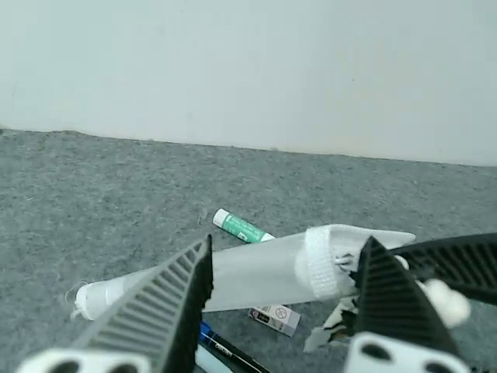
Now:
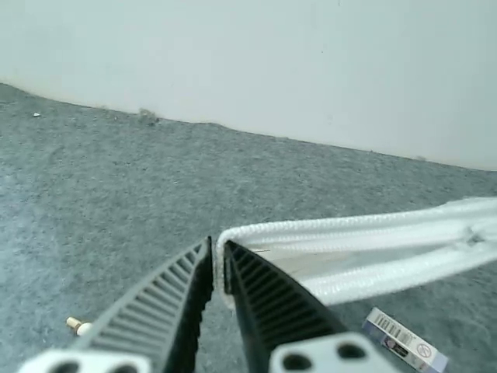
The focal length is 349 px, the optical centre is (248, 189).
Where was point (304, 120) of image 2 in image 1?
[169, 121]
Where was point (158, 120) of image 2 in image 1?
[2, 131]
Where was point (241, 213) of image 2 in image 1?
[109, 221]
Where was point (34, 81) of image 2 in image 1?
out of view
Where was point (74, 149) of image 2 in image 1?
out of view
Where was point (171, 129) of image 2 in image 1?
[19, 140]
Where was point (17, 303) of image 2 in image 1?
out of view
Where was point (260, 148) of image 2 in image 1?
[124, 152]
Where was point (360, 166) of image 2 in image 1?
[223, 161]
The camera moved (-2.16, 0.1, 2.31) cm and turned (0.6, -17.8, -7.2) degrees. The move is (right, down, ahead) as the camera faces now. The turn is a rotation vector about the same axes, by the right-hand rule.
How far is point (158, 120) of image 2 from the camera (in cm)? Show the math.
In image 1: (2, 131)
Lens distortion: small
Without the rotation = (2, 131) rotated by (-0.6, 17.8, 7.2) degrees = (146, 123)
Shift in x = 146 - 158 = -12 px
Pixels from centre = 146 - 248 = -102 px
Depth = (focal length * move right - pixels from centre * move ahead) / shift = (349 * (-2.16) - (-102) * 2.31) / (-12) = (-753.84 - (-235.62)) / (-12) = -518.22 / (-12) = 43.2 cm
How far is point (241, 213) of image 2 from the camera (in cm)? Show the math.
In image 1: (109, 221)
Lens distortion: small
Without the rotation = (109, 221) rotated by (-0.6, 17.8, 7.2) degrees = (221, 212)
Shift in x = 221 - 241 = -20 px
Pixels from centre = 221 - 248 = -27 px
Depth = (focal length * move right - pixels from centre * move ahead) / shift = (349 * (-2.16) - (-27) * 2.31) / (-20) = (-753.84 - (-62.37)) / (-20) = -691.47 / (-20) = 34.6 cm
